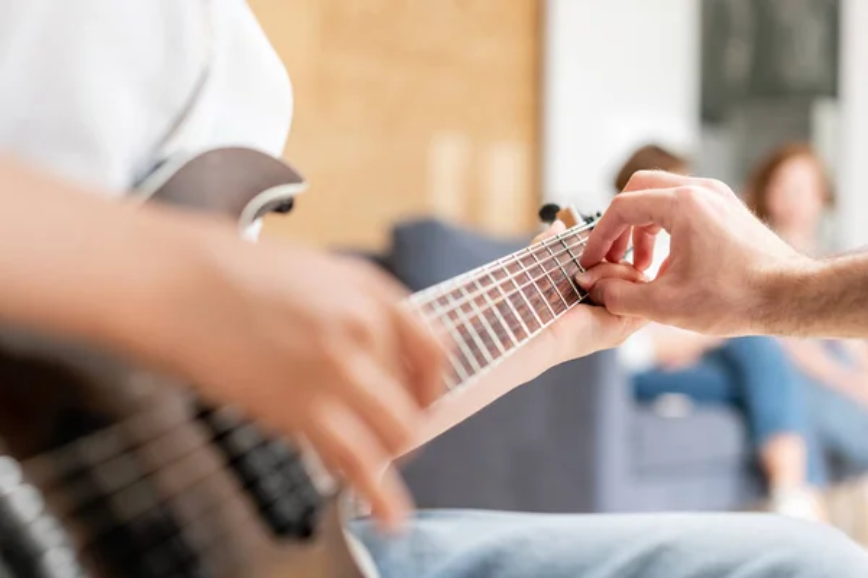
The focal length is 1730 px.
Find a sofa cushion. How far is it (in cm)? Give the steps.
Position in the image: (441, 252)
Endpoints: (392, 256), (528, 242)
Size in the image = sqrt((528 - 392)**2 + (256 - 242)**2) = 137 px
Real size ~ 32.9 cm
Depth = focal length * real size / size in the image = 1730 * 32.9 / 137 = 415.5 cm
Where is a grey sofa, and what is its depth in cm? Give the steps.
Position in the image: (567, 425)
Endpoints: (373, 257), (738, 506)
Size in the image = sqrt((738 - 373)**2 + (506 - 257)**2) = 442 px
Real size ~ 108.2 cm
Depth = focal length * real size / size in the image = 1730 * 108.2 / 442 = 423.5 cm
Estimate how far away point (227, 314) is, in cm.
163.7
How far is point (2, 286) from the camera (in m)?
1.629
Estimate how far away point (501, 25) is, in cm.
614.5
